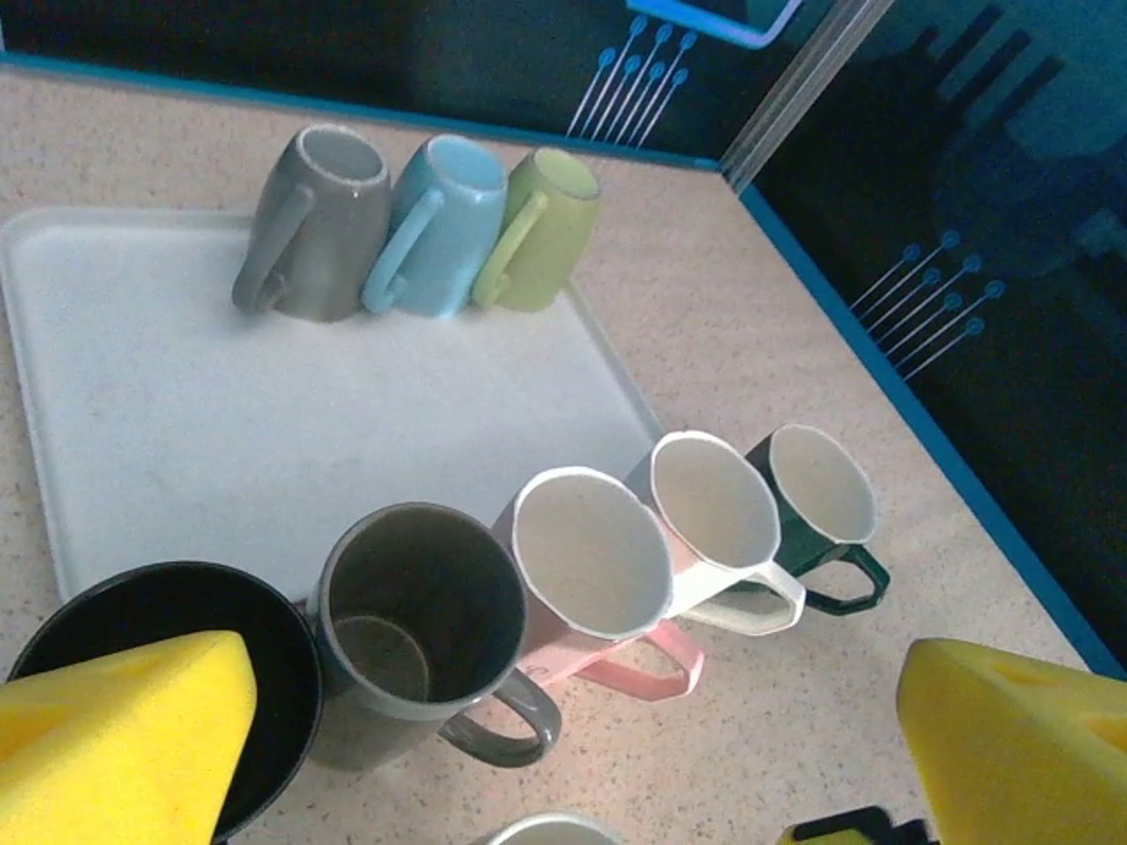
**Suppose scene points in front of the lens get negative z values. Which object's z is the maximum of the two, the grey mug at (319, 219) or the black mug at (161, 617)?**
the black mug

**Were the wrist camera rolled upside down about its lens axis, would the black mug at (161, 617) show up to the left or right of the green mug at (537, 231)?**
right

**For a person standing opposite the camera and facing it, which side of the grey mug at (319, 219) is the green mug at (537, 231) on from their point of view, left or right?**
left

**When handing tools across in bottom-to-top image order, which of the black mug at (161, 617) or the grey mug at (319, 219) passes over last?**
the grey mug

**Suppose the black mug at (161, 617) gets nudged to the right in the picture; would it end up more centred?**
yes

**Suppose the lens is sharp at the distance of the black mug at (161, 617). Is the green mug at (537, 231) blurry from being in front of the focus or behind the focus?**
behind the focus

